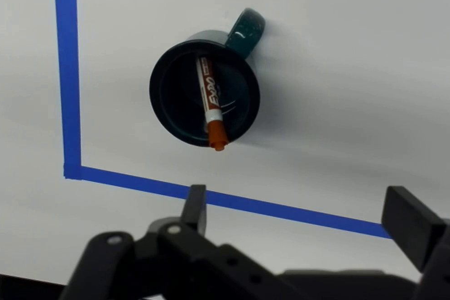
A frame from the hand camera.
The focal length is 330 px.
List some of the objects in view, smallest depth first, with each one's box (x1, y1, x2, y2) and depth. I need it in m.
1. orange dry-erase marker: [196, 57, 229, 151], 0.311 m
2. dark green mug: [149, 9, 265, 147], 0.347 m
3. blue tape: [81, 167, 390, 238], 0.470 m

